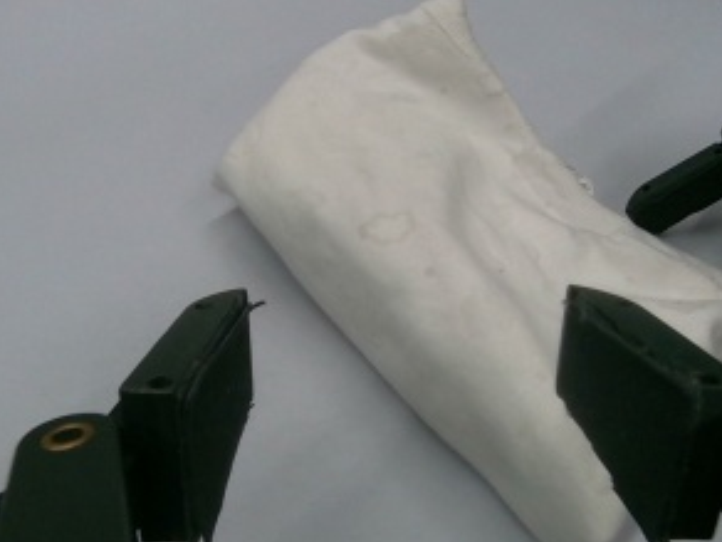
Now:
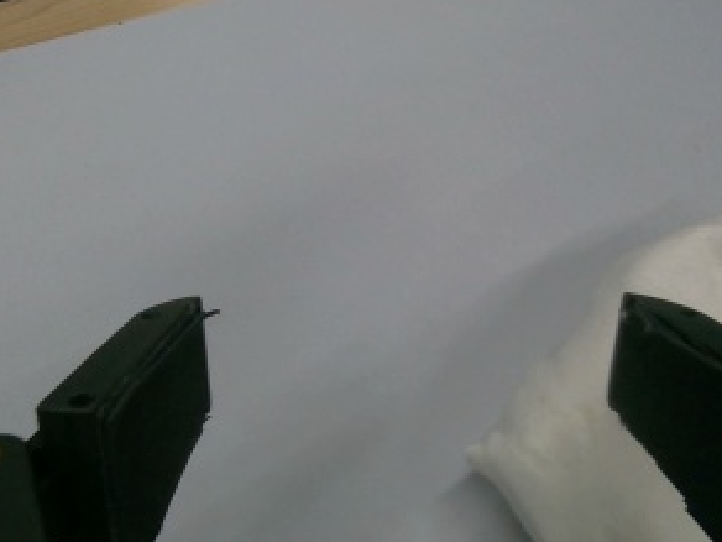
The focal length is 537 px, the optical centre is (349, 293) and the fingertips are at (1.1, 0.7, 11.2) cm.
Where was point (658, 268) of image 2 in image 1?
[321, 58]
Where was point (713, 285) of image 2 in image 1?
[355, 63]
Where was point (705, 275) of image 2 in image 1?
[350, 57]
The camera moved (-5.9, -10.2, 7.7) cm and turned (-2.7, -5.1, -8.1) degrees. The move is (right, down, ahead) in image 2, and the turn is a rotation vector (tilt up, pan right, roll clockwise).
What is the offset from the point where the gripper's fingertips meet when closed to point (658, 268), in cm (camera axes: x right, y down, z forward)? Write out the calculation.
Match in image 1: (321, 58)
Lens distortion: small
With the camera's turn undone = (321, 58) rotated by (2.7, 5.1, 8.1) degrees = (405, 28)
Parallax in x = 405 - 658 = -253 px
Pixels from centre = 405 - 349 = 56 px
Depth = (focal length × move right - pixels from centre × move ahead) / parallax = (537 × (-5.9) - 56 × 7.7) / (-253) = (-3168.3 - 431.2) / (-253) = -3599.5 / (-253) = 14.2 cm
Right of the camera = (x - centre x) × depth / focal length = (658 - 349) × 14.2 / 537 = 8.2 cm
Down from the camera = (y - centre y) × depth / focal length = (268 - 293) × 14.2 / 537 = -0.7 cm
From the fingertips = (right, down, depth) - fingertips = (8.2, -0.7, 14.2) - (1.1, 0.7, 11.2) = (7.1, -1.4, 3.0) cm
If I closed now, would that point be between the fingertips? no
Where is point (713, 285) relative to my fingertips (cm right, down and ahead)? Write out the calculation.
Match in image 1: (355, 63)
Lens distortion: small
With the camera's turn undone = (355, 63) rotated by (2.7, 5.1, 8.1) degrees = (439, 37)
Parallax in x = 439 - 713 = -274 px
Pixels from centre = 439 - 349 = 90 px
Depth = (focal length × move right - pixels from centre × move ahead) / parallax = (537 × (-5.9) - 90 × 7.7) / (-274) = (-3168.3 - 693) / (-274) = -3861.3 / (-274) = 14.1 cm
Right of the camera = (x - centre x) × depth / focal length = (713 - 349) × 14.1 / 537 = 9.6 cm
Down from the camera = (y - centre y) × depth / focal length = (285 - 293) × 14.1 / 537 = -0.2 cm
From the fingertips = (right, down, depth) - fingertips = (9.6, -0.2, 14.1) - (1.1, 0.7, 11.2) = (8.5, -0.9, 2.9) cm
If I closed now, would that point be between the fingertips? no
